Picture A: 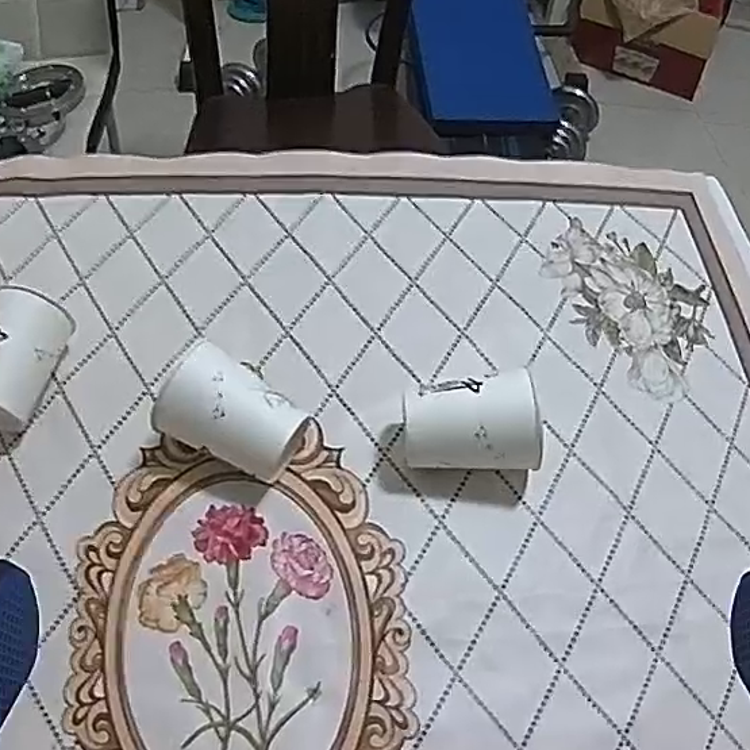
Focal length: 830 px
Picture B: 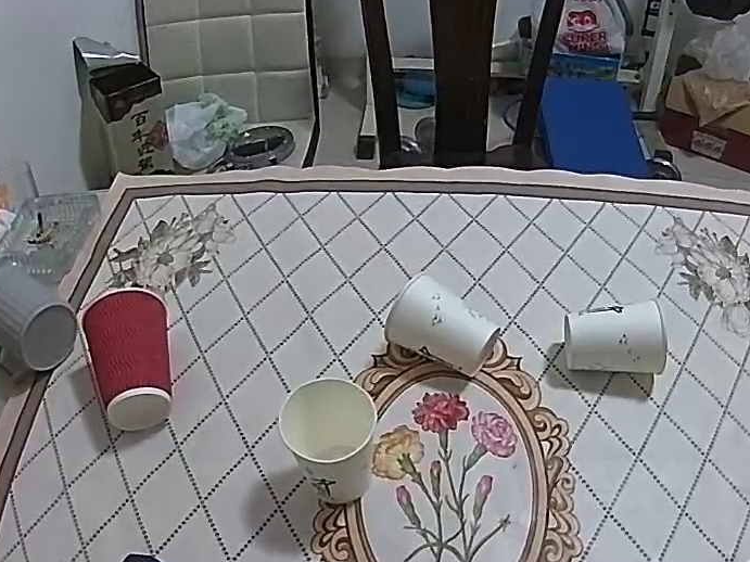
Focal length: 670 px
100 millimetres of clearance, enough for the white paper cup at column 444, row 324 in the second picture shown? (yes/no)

Yes

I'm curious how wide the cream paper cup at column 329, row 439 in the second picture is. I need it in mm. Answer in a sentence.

The true width of the cream paper cup at column 329, row 439 in the second picture is 66 millimetres.

